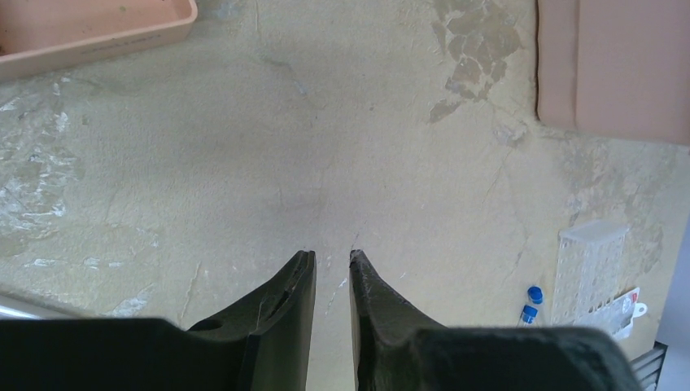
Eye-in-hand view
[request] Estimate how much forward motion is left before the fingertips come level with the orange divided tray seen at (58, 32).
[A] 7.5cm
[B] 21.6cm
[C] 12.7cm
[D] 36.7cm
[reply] [A]
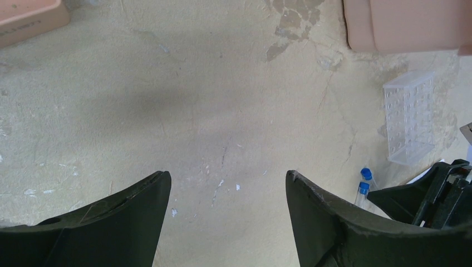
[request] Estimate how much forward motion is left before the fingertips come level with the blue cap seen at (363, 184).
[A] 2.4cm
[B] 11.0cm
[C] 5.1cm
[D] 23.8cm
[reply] [B]
